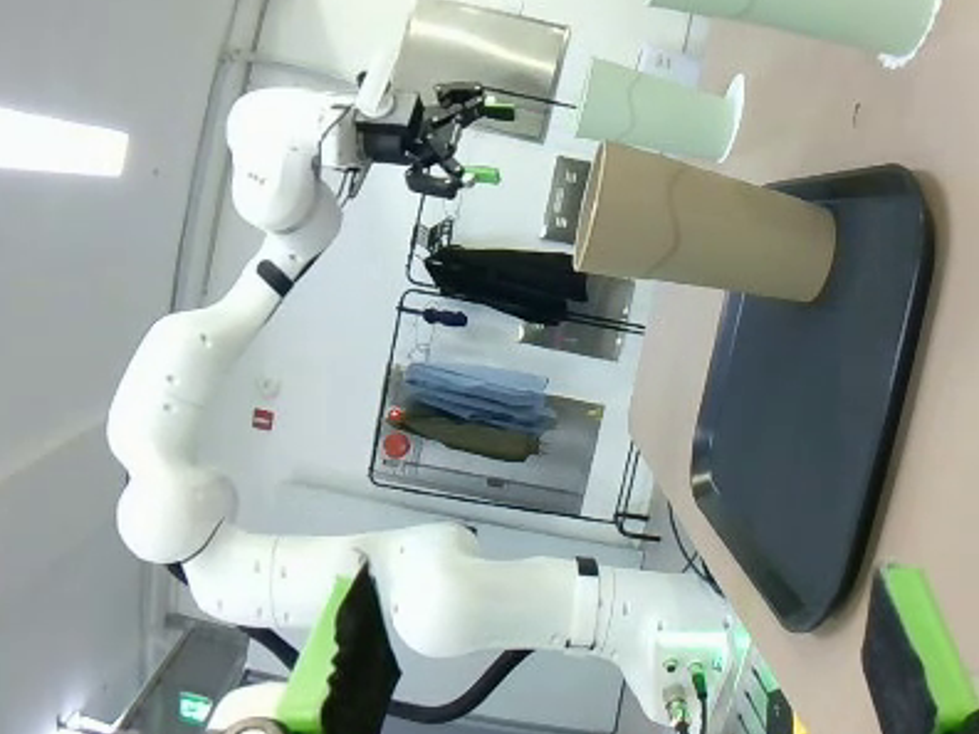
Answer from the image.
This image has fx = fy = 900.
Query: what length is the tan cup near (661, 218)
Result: 16.0 cm
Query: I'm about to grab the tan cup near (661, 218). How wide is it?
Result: 6.9 cm
